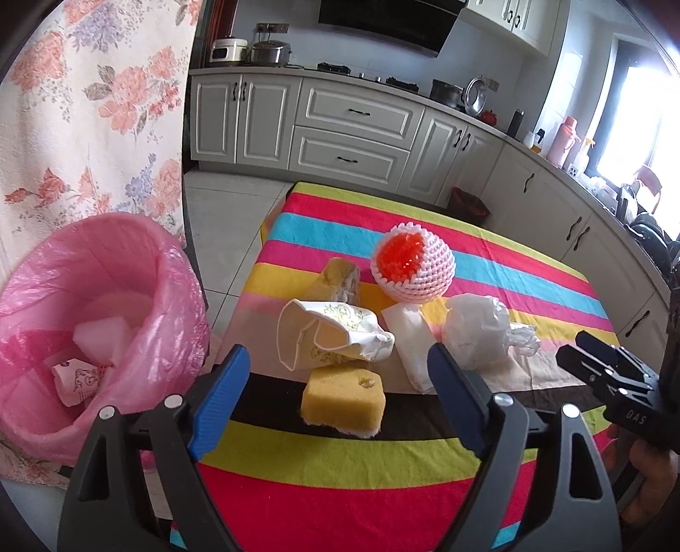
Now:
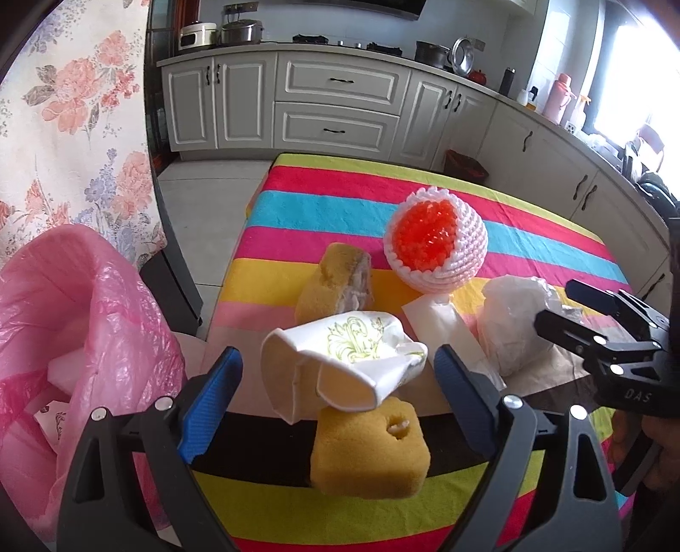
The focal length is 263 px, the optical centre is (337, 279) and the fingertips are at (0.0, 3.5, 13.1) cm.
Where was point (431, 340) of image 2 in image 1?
[399, 333]
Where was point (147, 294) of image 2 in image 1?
[194, 276]
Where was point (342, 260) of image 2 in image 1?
[339, 270]
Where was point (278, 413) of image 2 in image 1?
[284, 363]
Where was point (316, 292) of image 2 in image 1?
[318, 288]
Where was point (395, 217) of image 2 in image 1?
[380, 243]
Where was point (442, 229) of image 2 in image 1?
[413, 253]
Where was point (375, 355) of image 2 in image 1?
[355, 331]
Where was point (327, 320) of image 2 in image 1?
[325, 303]
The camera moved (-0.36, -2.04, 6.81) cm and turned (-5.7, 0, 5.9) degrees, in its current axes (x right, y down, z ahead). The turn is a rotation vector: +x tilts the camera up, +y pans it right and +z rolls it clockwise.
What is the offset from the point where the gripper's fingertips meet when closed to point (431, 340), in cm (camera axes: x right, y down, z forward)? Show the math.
Same point in image 1: (399, 333)
Lens distortion: small
Corrected for the turn = (399, 333) rotated by (5.7, 0, -5.9) degrees = (402, 300)
Shift in y = 300 - 340 = -40 px
Pixels from centre = 300 - 279 = 21 px
Depth = (focal length * move down - pixels from centre * move ahead) / shift = (263 * (-2.04) - 21 * 6.81) / (-40) = (-536.52 - 143.01) / (-40) = -679.53 / (-40) = 17.0 cm
Right of the camera ≈ 6.5 cm
Down from the camera ≈ 4.2 cm
From the fingertips = (right, down, depth) - fingertips = (6.5, 4.2, 17.0) - (0.0, 3.5, 13.1) = (6.5, 0.7, 3.9) cm
Between the fingers? no
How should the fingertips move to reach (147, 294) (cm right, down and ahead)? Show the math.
Same point in image 1: (194, 276)
Lens distortion: too large to triangulate
Depth by eye ≈ 13.6 cm
Right of the camera ≈ -12.3 cm
Down from the camera ≈ 0.9 cm
From the fingertips = (right, down, depth) - fingertips = (-12.3, 0.9, 13.6) - (0.0, 3.5, 13.1) = (-12.3, -2.6, 0.5) cm
Between the fingers? no
